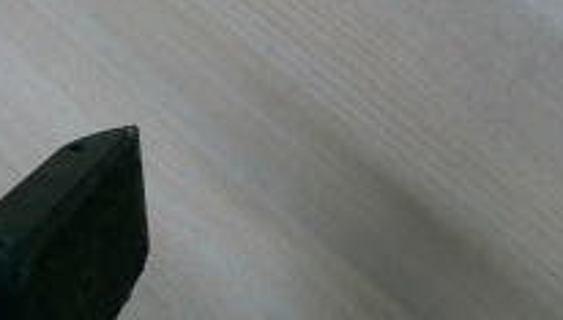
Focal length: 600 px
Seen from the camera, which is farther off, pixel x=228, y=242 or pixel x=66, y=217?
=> That's pixel x=228, y=242.
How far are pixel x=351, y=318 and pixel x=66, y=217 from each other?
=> 95 mm or so.
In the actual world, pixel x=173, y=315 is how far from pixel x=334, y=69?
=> Straight line: 75 mm.
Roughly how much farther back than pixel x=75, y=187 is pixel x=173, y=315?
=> By about 80 mm.
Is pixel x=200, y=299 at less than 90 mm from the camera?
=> No.
